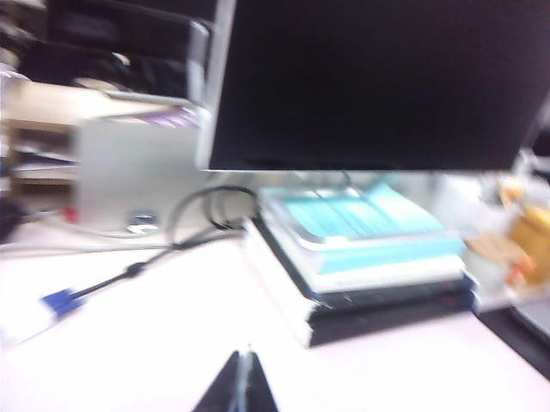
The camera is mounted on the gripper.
the point at x=282, y=45 z distance from camera (cm) = 36
front-most of the point at x=460, y=269, the point at x=448, y=63 = point at x=448, y=63
distance from camera to the point at x=163, y=352 (cm) = 40
estimated depth of the point at x=458, y=111 (cm) = 51
the point at x=470, y=80 camera depth (cm) = 49
estimated 3D distance, the point at x=376, y=301 to the point at x=470, y=80 (cm) = 30
Distance (the point at x=282, y=45, the point at x=163, y=352) (cm) = 32
